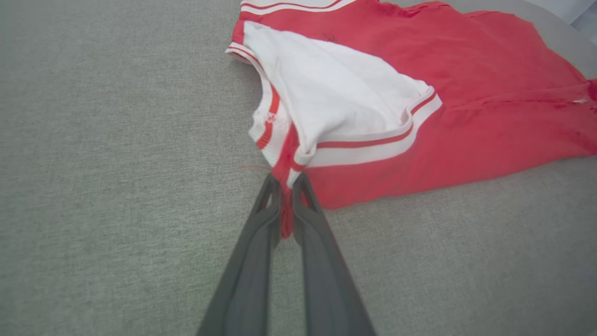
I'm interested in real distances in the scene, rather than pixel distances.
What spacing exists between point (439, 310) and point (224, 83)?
0.769ft

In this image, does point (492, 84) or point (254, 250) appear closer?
point (254, 250)

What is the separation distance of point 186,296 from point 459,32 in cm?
38.8

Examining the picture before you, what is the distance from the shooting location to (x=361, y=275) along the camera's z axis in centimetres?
14.6

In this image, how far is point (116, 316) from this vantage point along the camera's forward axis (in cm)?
12.1

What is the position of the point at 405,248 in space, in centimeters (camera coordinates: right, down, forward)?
(7.4, 6.0, 15.7)

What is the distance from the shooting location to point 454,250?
6.35 inches

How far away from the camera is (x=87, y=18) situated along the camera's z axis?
0.780 ft

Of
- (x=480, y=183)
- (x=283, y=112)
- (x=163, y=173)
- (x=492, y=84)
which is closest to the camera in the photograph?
(x=283, y=112)

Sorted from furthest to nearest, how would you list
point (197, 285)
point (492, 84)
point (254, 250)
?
point (492, 84)
point (197, 285)
point (254, 250)

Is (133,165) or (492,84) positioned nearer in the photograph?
(133,165)

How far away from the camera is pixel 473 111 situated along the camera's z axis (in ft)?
0.68

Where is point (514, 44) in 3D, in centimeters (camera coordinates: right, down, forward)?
(28.5, -15.4, 28.7)

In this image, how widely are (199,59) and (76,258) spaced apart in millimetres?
180

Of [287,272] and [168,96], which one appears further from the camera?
[168,96]

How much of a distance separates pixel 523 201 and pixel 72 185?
0.34 m

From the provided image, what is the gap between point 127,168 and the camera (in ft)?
0.51

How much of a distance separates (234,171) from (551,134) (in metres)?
0.30

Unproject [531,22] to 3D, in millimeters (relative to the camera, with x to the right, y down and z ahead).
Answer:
(378, -225, 345)

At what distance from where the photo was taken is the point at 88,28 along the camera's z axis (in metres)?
0.23

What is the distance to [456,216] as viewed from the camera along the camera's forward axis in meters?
0.17

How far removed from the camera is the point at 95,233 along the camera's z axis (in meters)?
0.14

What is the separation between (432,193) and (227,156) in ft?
0.52
